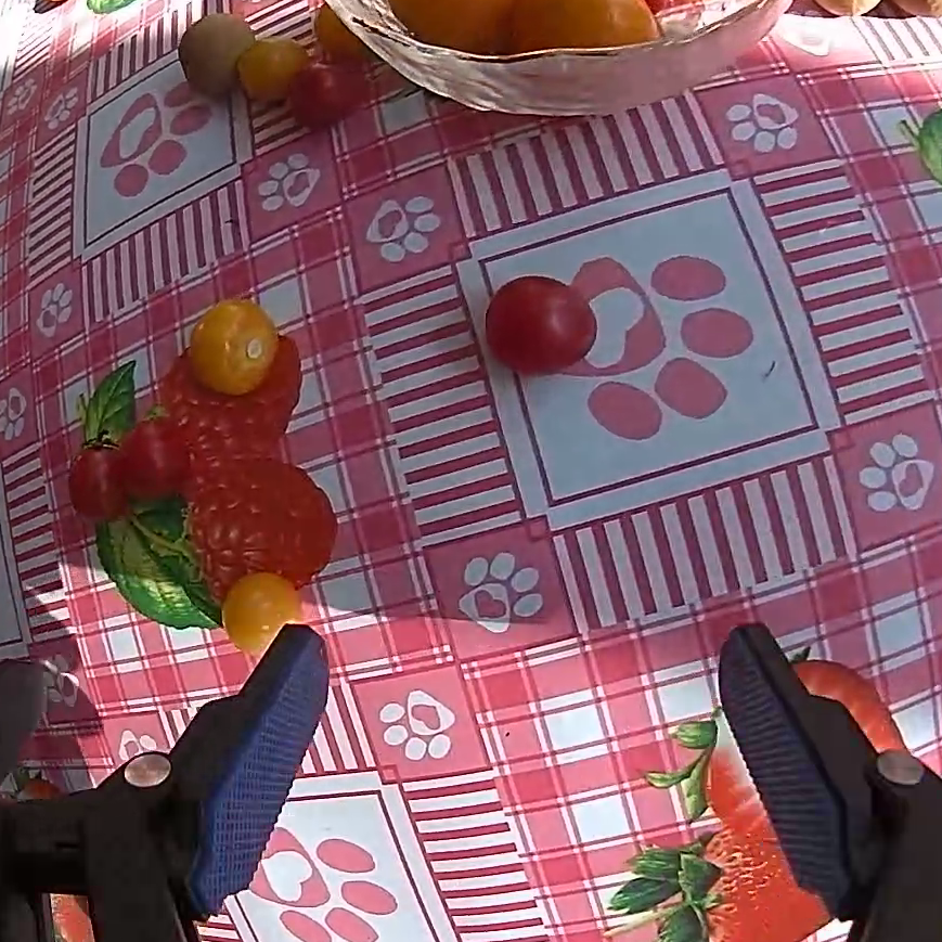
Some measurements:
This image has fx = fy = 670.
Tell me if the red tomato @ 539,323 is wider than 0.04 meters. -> nope
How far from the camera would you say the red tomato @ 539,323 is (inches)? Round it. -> 6 inches
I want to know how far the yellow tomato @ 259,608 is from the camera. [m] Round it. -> 0.15 meters
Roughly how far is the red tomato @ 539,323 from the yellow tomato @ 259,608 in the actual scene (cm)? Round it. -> 9 centimeters
